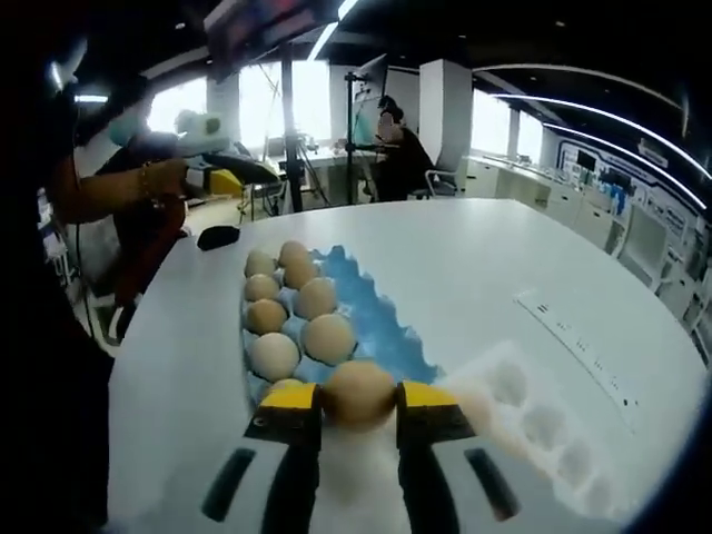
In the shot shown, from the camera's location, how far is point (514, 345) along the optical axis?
0.699ft

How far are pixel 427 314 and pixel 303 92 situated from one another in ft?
14.46

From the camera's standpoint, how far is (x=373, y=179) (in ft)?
6.54

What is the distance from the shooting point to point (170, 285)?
0.989 ft

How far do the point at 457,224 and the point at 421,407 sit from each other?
504 mm

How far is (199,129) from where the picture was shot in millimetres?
229

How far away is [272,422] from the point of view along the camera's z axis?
6.6 cm

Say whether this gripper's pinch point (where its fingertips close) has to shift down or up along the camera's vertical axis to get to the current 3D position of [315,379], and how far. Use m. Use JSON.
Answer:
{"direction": "down", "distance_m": 0.022}

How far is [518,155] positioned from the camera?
4211mm

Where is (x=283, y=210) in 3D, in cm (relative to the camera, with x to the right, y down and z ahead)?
(-68.8, -56.4, 196.8)

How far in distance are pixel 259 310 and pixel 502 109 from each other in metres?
6.80

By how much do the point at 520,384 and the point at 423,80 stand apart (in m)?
4.79

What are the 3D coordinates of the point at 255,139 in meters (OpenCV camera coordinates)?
(-1.808, -2.322, 3.271)

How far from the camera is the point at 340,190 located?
2349 mm

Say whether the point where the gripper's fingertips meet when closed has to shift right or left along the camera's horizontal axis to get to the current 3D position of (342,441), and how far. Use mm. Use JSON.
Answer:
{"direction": "left", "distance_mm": 23}

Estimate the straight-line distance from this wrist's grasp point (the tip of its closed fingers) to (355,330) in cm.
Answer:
7.4

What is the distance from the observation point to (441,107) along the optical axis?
303.1 cm

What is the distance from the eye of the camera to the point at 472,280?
31.9 centimetres

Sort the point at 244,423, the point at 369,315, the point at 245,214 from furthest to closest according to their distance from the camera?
1. the point at 245,214
2. the point at 369,315
3. the point at 244,423

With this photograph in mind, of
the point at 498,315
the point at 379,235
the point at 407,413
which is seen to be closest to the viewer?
the point at 407,413

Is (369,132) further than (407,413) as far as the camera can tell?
Yes

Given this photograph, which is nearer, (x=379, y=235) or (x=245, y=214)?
(x=379, y=235)

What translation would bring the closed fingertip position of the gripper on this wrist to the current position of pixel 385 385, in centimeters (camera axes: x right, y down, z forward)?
(0.1, -0.1, -2.4)

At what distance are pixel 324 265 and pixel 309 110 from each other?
4.23 m

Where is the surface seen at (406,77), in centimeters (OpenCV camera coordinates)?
(91.2, -383.8, 329.9)

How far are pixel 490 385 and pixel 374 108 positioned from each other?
1.78 m

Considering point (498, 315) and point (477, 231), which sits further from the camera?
point (477, 231)
